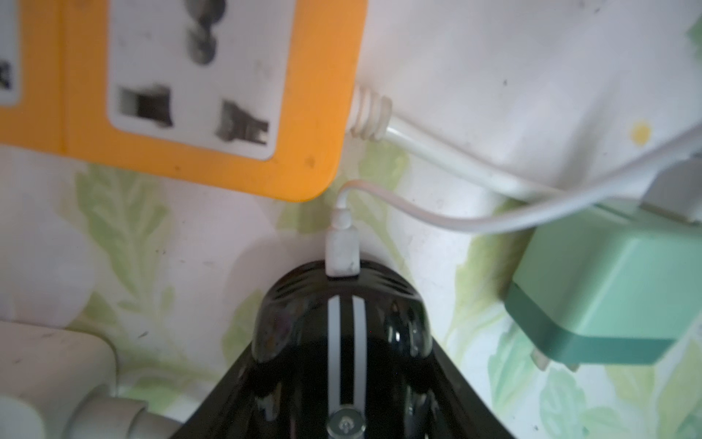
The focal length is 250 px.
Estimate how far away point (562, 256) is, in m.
0.077
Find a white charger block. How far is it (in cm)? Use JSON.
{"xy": [57, 366], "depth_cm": 7.8}
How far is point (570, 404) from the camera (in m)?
0.114
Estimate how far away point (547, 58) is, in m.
0.080
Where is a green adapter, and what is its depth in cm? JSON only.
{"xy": [603, 300], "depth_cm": 7.1}
